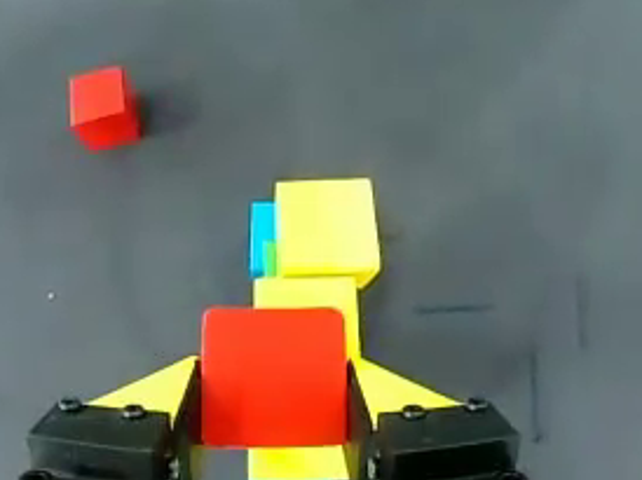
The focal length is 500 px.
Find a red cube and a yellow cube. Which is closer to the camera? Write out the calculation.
Red cube: at (101, 106), depth: about 23.4 cm
Yellow cube: at (326, 218), depth: about 14.8 cm
Depths: 14.8 < 23.4
Answer: yellow cube
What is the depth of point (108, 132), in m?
0.246
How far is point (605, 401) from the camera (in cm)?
20.1
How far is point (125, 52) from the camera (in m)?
0.283
